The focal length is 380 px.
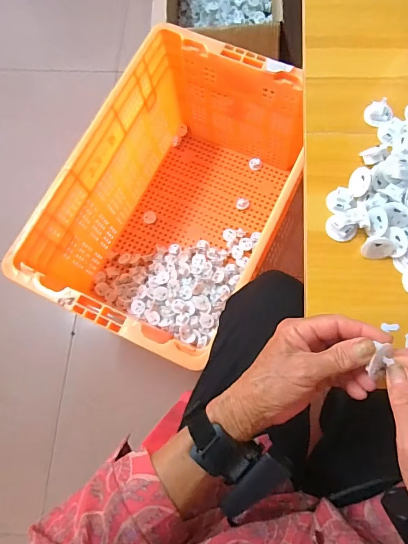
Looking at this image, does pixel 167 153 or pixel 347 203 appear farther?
pixel 167 153

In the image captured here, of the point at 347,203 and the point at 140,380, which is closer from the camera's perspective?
the point at 347,203

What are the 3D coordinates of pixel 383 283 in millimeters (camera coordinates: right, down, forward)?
(196, 12, 408)

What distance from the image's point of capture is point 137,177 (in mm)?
932

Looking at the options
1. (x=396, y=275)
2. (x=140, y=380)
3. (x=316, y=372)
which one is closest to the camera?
(x=316, y=372)

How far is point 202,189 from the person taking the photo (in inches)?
39.13

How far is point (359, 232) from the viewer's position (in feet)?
1.383

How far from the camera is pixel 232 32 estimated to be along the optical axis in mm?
958

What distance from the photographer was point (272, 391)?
31.2 centimetres

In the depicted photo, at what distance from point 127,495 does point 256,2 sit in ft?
4.220

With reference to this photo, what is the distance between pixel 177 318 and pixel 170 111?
521mm

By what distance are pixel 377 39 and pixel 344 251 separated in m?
0.310

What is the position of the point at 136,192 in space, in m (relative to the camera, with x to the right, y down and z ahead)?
(-0.170, -0.199, 0.955)

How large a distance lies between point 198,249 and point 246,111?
0.338m

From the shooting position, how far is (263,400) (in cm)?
31.4

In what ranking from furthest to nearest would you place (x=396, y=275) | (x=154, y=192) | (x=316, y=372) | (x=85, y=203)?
(x=154, y=192), (x=85, y=203), (x=396, y=275), (x=316, y=372)

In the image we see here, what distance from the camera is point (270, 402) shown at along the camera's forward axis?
0.312 m

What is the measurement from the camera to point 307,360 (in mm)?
309

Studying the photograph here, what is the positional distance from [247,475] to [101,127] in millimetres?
638

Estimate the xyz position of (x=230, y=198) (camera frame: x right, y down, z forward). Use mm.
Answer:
(68, -192, 982)

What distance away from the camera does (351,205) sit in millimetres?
422

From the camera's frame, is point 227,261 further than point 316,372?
Yes

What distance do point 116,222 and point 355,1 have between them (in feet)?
2.153
